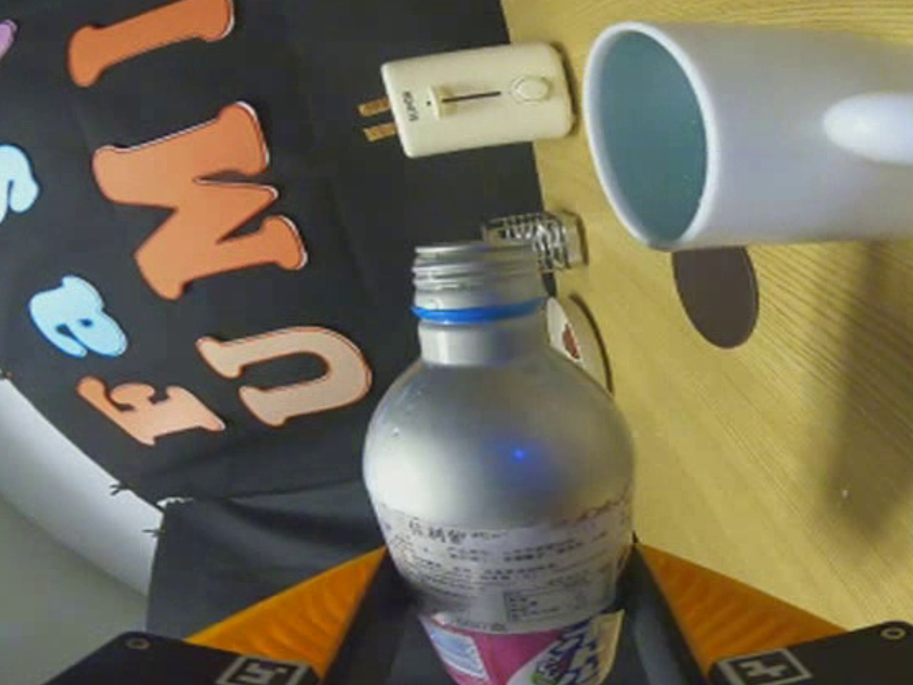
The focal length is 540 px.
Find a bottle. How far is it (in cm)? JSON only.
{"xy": [494, 433], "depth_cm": 10.0}
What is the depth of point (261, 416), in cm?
118.4
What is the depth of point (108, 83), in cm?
54.7
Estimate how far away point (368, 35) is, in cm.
61.3
